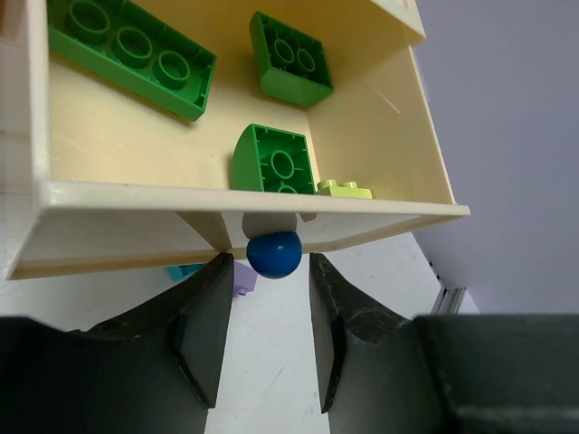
Q1. Tell me the distance from the camera to the open drawer @ <227, 193>. Roughly is fine.
A1. 3 inches

Q2. Tell me the distance from the camera to pixel <378, 42>. Roughly is fine.
A2. 7 inches

Q3. Estimate how far from the lens pixel <311, 372> is. Roughly is fine.
A3. 15 inches

Q4. Quick one: depth of pixel <166, 202>? Roughly is fine.
A4. 3 inches

Q5. Please estimate how far pixel <120, 233> lies from pixel <175, 243>. Roughly is fine.
A5. 1 inch

Q6. How far off is pixel <485, 240> from whoever took this picture? Roughly is fine.
A6. 23 inches

Q7. How much is the distance from the open drawer @ <227, 193> to pixel <378, 42>? Roughly is fine.
A7. 6 inches

